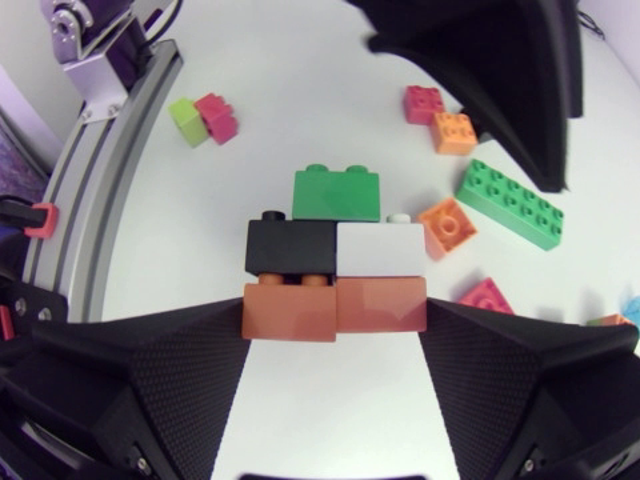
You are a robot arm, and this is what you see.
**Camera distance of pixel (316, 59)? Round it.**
11 inches or so.

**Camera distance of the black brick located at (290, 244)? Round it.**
4 inches or so.

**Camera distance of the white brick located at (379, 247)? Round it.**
4 inches or so.

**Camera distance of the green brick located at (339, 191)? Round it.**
5 inches or so.

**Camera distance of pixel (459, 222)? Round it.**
8 inches or so.

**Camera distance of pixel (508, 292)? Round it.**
7 inches or so.

